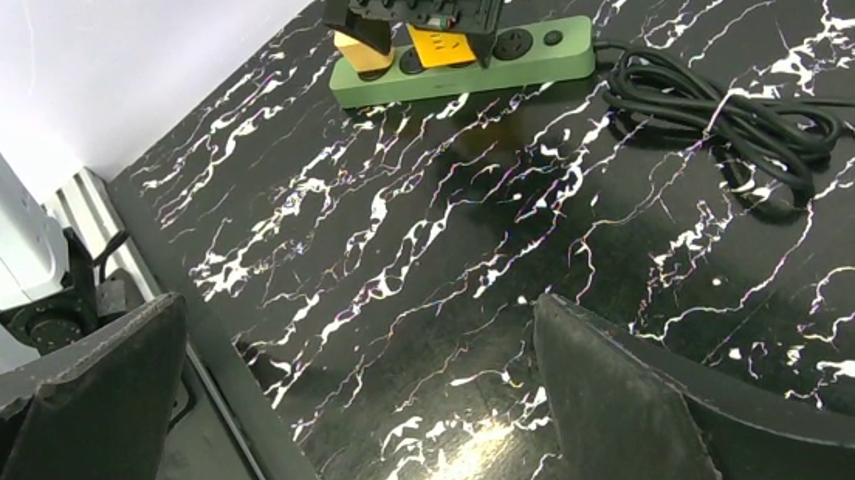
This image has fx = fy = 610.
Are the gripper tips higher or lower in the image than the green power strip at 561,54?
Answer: lower
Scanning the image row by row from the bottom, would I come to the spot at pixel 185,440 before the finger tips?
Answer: yes
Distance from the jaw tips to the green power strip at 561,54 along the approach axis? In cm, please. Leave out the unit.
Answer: 35
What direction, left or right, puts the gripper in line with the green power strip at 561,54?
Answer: right
